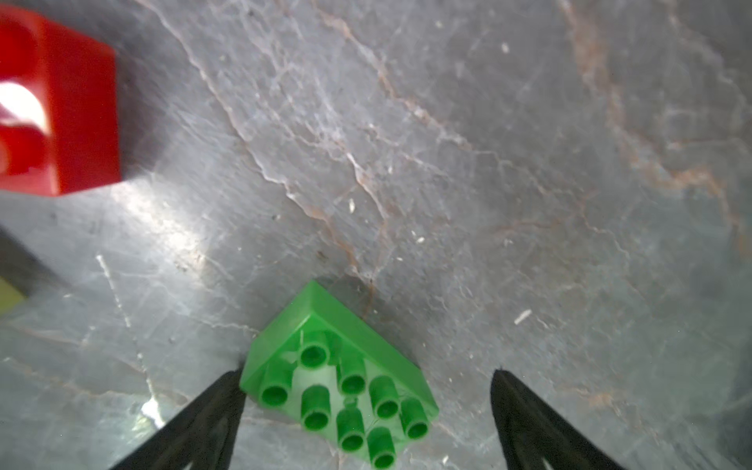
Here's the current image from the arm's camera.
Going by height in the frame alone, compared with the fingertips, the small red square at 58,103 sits higher.
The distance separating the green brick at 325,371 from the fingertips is 0.9in.
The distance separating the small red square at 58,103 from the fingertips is 4.2in.
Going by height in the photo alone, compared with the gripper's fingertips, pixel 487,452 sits lower.
